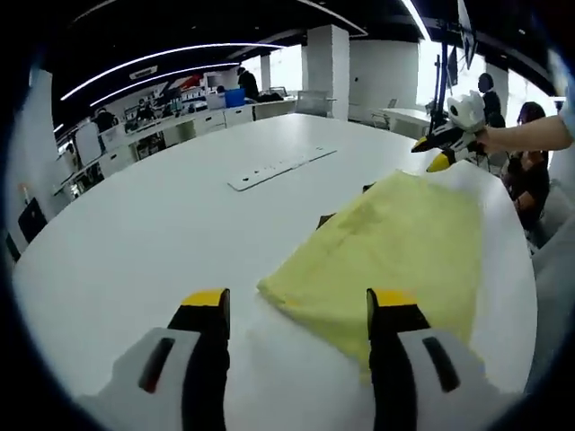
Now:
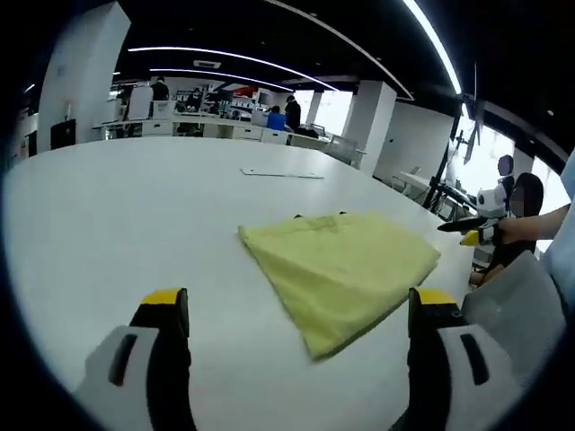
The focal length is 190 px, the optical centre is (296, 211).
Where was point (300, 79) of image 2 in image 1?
[243, 49]
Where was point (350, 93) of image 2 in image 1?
[299, 46]
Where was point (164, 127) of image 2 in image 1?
[121, 154]
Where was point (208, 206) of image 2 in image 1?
hidden
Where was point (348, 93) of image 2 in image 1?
[296, 46]
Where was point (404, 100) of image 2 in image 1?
[358, 36]
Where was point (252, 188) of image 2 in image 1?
[267, 217]
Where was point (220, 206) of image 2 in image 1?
[244, 295]
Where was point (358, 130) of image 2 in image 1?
[320, 79]
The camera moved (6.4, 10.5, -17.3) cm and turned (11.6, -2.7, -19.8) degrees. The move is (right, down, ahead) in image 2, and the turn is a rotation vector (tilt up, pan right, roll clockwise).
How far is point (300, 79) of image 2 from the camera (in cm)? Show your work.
In image 1: (243, 49)
Lens distortion: too large to triangulate
Depth by eye ~ 552.6 cm
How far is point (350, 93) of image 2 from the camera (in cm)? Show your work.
In image 1: (299, 46)
Lens distortion: too large to triangulate
Depth by eye ~ 481.8 cm
